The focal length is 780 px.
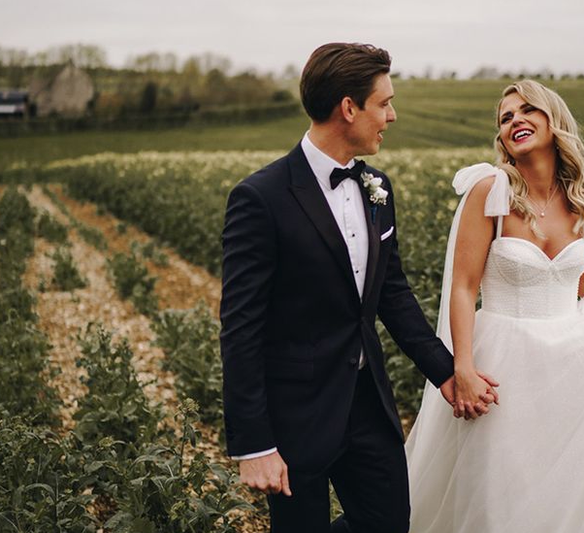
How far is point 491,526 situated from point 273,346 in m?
1.09

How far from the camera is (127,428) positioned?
4960mm

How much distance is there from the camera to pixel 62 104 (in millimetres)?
41618

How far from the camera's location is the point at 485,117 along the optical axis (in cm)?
1984

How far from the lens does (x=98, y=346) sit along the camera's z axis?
596cm

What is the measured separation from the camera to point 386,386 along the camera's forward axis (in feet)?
9.45

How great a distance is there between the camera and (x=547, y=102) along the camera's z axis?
304 centimetres

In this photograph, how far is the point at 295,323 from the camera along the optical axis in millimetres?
2628

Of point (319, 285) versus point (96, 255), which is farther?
point (96, 255)

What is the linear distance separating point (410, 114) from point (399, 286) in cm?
1944

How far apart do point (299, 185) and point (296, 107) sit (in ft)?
105

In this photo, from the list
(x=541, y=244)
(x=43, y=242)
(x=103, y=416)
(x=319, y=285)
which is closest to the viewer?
(x=319, y=285)

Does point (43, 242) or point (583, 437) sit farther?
point (43, 242)

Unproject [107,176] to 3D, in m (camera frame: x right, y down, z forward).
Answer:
(-5.61, -2.74, 23.44)

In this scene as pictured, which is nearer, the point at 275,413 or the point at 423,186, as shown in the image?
the point at 275,413

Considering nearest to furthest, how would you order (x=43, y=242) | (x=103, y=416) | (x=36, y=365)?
(x=103, y=416) → (x=36, y=365) → (x=43, y=242)

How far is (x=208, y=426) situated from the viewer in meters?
5.85

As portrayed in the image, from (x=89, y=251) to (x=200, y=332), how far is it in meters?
7.56

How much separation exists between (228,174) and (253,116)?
17.5 metres

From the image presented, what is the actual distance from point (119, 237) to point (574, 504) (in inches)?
579

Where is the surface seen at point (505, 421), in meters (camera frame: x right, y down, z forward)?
(0.81, 0.58, 2.96)

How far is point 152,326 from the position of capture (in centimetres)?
766

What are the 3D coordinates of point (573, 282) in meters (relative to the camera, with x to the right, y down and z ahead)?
(1.12, 0.06, 3.09)
